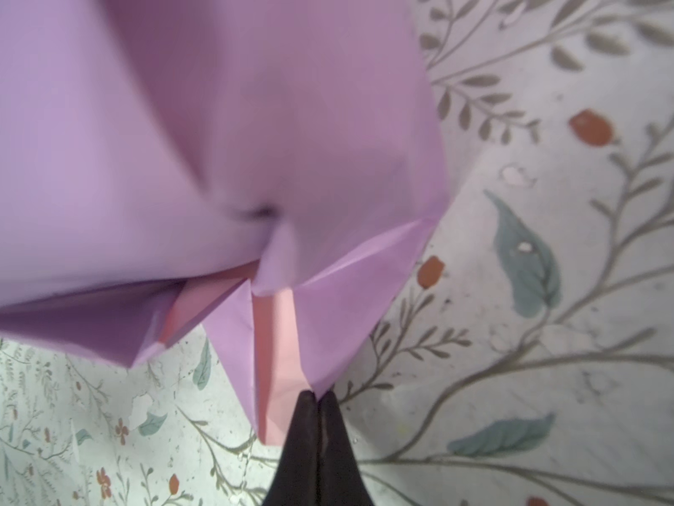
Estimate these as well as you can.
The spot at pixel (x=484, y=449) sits 0.083 m from the camera.
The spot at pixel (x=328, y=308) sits 0.102 m from the camera.
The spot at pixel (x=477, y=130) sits 0.081 m from the camera.
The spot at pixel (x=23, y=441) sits 0.252 m from the camera.
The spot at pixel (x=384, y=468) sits 0.096 m from the camera.
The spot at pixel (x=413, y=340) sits 0.090 m from the camera.
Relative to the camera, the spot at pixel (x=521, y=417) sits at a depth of 0.079 m.
